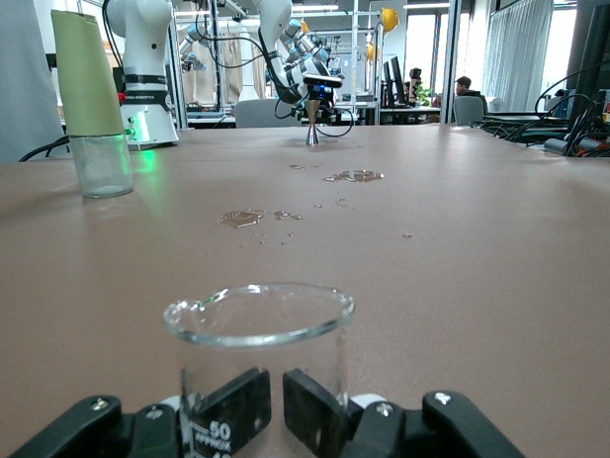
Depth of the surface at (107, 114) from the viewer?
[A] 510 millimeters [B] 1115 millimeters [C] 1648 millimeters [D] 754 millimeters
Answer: A
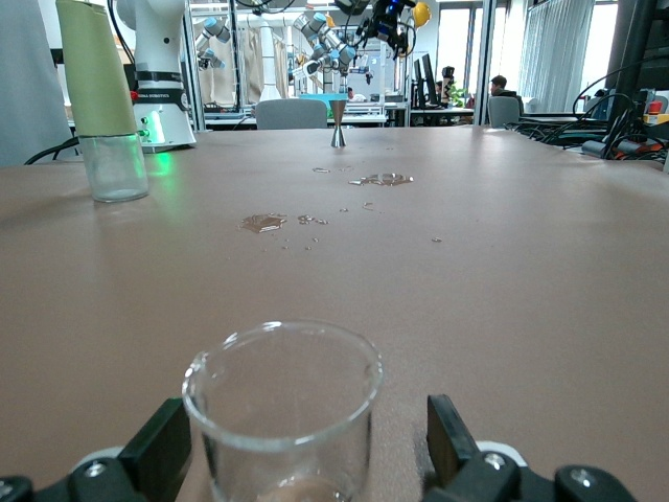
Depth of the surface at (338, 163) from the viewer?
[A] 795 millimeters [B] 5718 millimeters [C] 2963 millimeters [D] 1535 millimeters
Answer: A
